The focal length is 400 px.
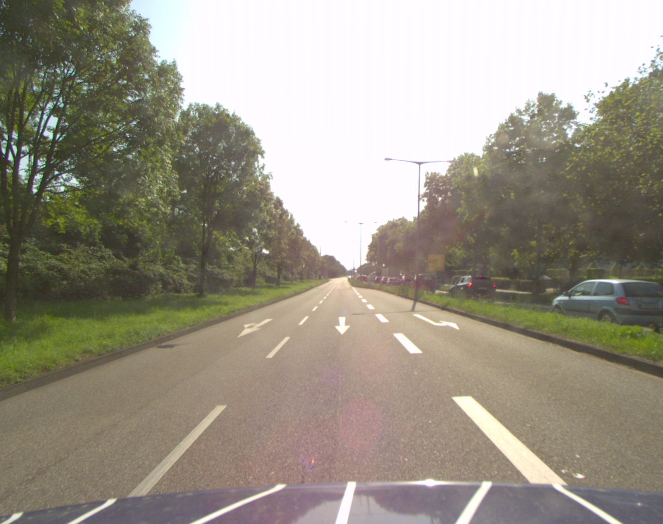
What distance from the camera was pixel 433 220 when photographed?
42077 millimetres

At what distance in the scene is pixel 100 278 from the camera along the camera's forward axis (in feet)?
67.5

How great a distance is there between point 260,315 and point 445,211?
93.0ft

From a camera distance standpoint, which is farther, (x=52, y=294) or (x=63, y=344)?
(x=52, y=294)

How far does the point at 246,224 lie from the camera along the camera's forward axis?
929 inches

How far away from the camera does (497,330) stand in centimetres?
1113

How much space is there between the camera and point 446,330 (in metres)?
11.9

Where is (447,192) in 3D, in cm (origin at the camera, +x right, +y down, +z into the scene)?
(1258, -739, 4254)

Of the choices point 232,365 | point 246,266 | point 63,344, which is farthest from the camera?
point 246,266

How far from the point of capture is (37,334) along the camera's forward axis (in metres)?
10.1

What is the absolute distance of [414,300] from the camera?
2487 cm

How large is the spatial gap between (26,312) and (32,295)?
1.81 meters

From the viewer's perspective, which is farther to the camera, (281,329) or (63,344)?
(281,329)

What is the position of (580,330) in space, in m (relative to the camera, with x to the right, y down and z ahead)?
(5.55, 1.50, 8.50)

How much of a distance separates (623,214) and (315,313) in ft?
67.6

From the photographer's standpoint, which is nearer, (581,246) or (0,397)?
(0,397)

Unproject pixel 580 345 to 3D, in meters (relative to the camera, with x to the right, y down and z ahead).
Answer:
(5.06, 1.67, 7.75)

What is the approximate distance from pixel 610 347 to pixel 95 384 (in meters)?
9.22

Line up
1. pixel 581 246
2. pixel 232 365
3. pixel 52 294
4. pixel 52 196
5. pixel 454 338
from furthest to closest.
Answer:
pixel 581 246, pixel 52 294, pixel 52 196, pixel 454 338, pixel 232 365

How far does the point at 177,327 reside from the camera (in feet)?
41.0

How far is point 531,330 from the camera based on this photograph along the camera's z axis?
31.5ft

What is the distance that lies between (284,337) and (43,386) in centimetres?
601

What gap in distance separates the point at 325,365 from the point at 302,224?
48.2 metres
